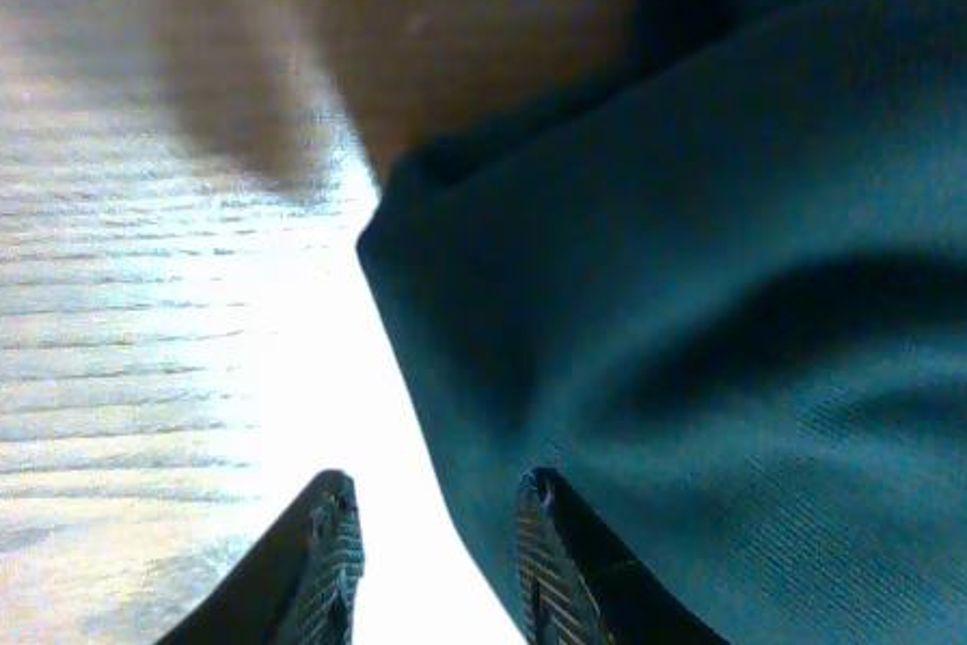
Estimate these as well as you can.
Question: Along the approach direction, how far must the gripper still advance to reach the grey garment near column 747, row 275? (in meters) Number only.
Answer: 0.015

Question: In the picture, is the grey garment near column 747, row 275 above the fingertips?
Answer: yes

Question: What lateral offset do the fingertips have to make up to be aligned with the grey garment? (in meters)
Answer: 0.044 right

